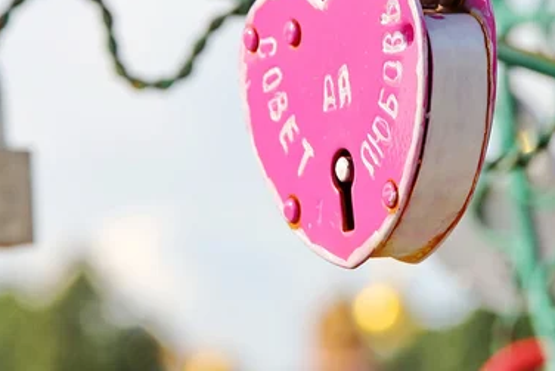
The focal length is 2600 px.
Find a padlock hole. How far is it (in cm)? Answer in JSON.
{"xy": [344, 185], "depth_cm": 57.1}
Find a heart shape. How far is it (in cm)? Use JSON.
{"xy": [338, 105], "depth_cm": 56.9}
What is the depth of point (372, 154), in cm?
56.0
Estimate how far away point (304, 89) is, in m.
0.579
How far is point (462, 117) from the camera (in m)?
0.553
